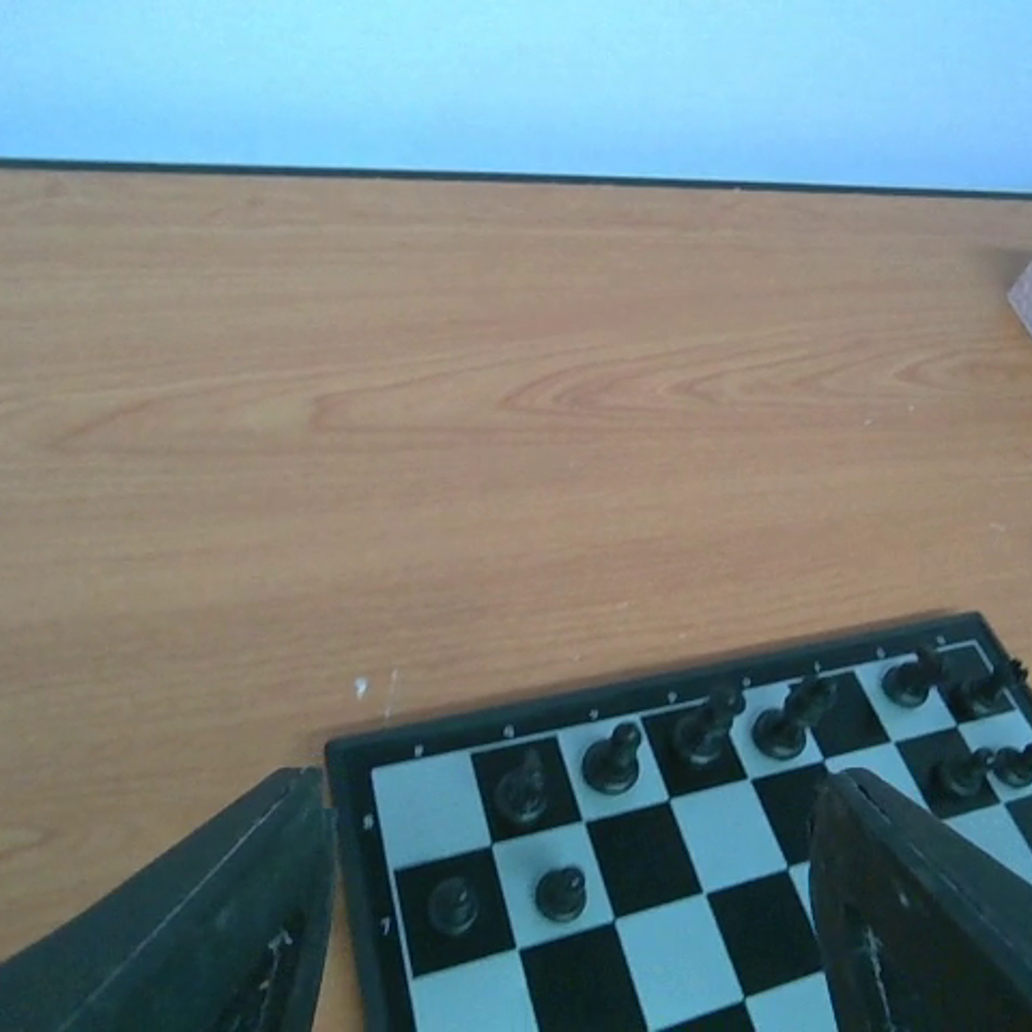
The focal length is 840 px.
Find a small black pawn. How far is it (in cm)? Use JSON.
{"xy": [609, 768], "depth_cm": 27.8}
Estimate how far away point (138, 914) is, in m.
0.063
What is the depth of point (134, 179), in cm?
47.3
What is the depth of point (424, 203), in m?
0.512
